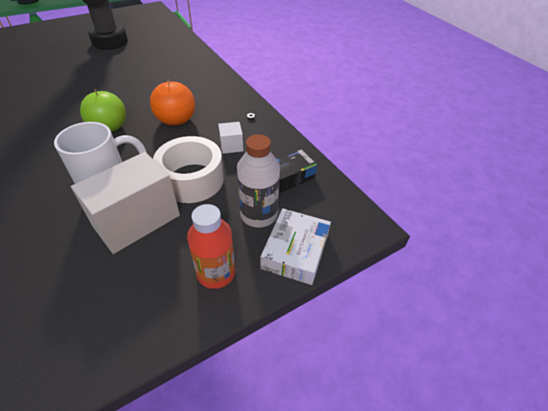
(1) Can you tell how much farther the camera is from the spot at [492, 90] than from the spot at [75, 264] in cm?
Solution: 176.7 cm.
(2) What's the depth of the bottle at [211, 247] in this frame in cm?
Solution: 39.4 cm.
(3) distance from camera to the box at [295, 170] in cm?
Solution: 56.1 cm.
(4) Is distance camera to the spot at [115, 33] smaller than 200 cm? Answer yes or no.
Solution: Yes.
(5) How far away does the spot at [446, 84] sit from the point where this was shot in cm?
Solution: 227.1 cm.
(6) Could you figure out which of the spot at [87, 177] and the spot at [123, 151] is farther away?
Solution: The spot at [123, 151].
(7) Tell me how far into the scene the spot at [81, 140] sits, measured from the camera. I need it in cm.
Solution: 50.7 cm.
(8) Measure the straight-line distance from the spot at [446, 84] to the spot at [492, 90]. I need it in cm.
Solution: 27.1 cm.
